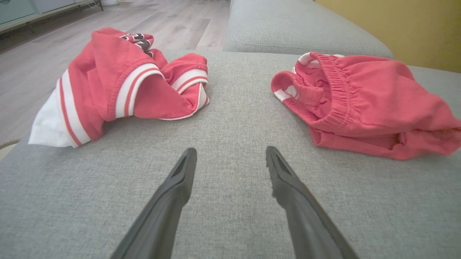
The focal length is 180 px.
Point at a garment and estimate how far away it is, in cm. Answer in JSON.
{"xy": [119, 82], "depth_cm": 16.1}
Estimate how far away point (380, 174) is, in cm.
15.7
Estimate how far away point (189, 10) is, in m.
2.351
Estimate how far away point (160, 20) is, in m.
1.936
